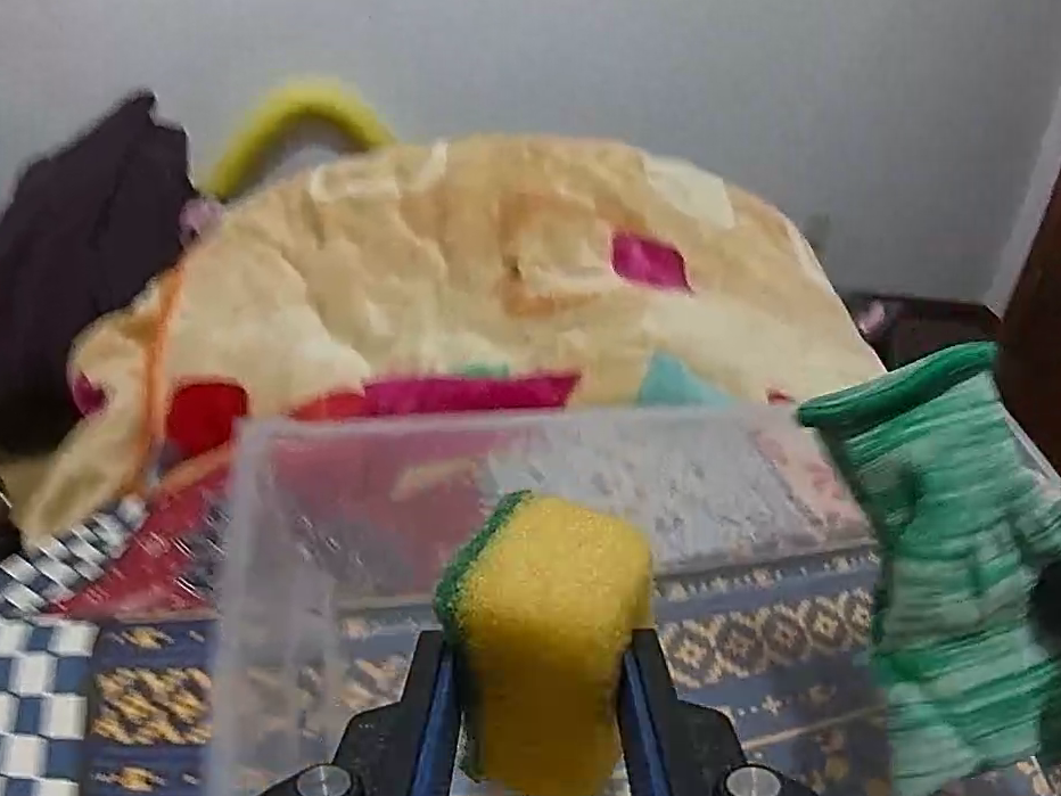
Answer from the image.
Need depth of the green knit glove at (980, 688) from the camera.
13.2 centimeters
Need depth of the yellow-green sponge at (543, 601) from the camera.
10.5 centimeters
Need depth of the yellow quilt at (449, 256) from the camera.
64.5 centimeters
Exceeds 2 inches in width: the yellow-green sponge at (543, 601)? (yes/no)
No
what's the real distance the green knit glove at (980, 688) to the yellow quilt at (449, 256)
60.5 centimeters
